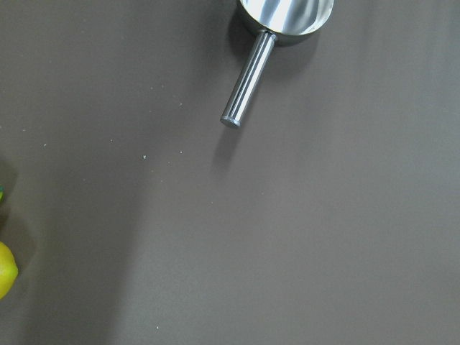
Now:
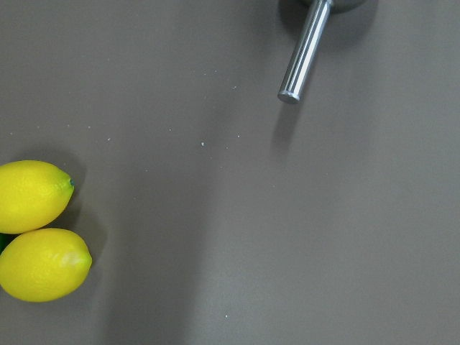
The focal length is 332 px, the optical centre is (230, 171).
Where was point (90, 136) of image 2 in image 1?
[24, 140]
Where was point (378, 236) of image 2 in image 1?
[303, 254]
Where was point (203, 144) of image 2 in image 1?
[144, 157]
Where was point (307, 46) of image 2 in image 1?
[250, 77]
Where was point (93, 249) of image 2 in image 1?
[20, 258]
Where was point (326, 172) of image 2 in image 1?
[261, 192]
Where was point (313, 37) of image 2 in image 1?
[255, 70]
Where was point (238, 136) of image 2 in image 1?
[180, 152]
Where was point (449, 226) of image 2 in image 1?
[364, 247]
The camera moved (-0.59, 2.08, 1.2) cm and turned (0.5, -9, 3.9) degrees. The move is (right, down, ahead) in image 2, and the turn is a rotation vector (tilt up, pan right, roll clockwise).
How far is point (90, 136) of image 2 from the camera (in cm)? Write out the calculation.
Same point in image 1: (24, 140)
Lens distortion: small
Without the rotation = (24, 140) rotated by (-0.5, 9, -3.9) degrees = (89, 157)
Parallax in y = 157 - 136 = 21 px
Pixels from centre = 157 - 171 = -14 px
Depth = (focal length * move down - pixels from centre * move ahead) / parallax = (332 * 2.08 - (-14) * 1.2) / 21 = (690.56 - (-16.8)) / 21 = 707.36 / 21 = 33.7 cm
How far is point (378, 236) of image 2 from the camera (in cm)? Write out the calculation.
Same point in image 1: (303, 254)
Lens distortion: small
Without the rotation = (303, 254) rotated by (-0.5, 9, -3.9) degrees = (366, 254)
Parallax in y = 254 - 236 = 18 px
Pixels from centre = 254 - 171 = 83 px
Depth = (focal length * move down - pixels from centre * move ahead) / parallax = (332 * 2.08 - 83 * 1.2) / 18 = (690.56 - 99.6) / 18 = 590.96 / 18 = 32.8 cm
